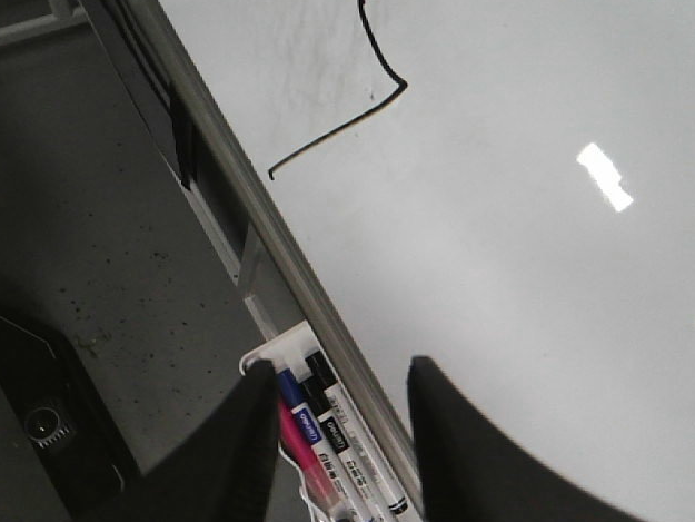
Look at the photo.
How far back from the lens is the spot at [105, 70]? 122.4 centimetres
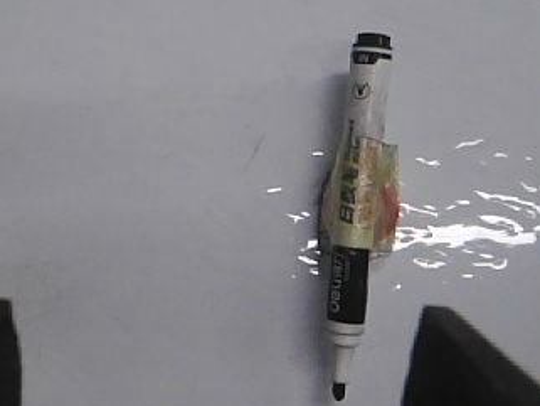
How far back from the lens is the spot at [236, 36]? 33.0 centimetres
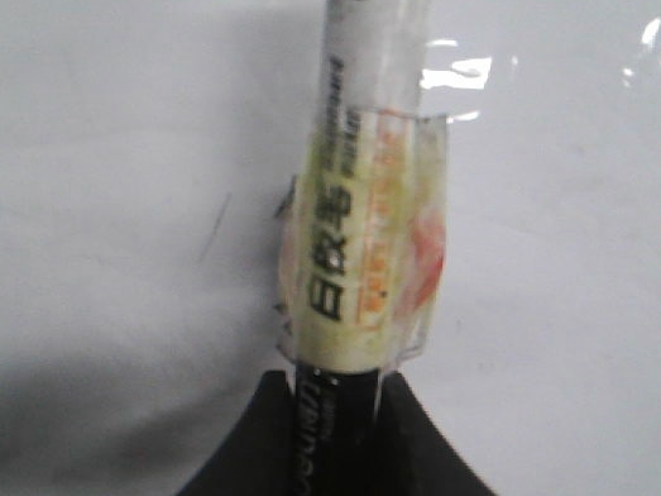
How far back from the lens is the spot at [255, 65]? 12.9 centimetres
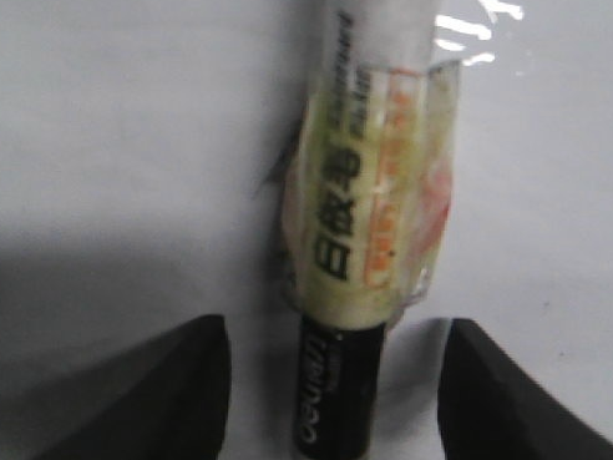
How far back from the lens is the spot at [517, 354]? 13.3 centimetres
